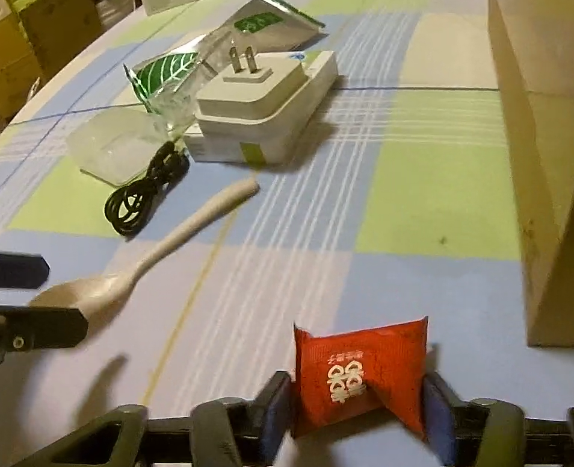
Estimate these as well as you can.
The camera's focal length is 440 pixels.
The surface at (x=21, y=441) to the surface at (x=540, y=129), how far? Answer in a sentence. The surface at (x=540, y=129) lies at a distance from the surface at (x=21, y=441) of about 280 millimeters.
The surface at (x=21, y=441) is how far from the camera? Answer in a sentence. In camera coordinates, the surface at (x=21, y=441) has a depth of 187 millimeters.
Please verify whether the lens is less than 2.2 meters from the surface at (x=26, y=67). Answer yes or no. yes
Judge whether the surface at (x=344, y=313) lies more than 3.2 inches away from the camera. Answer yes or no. yes
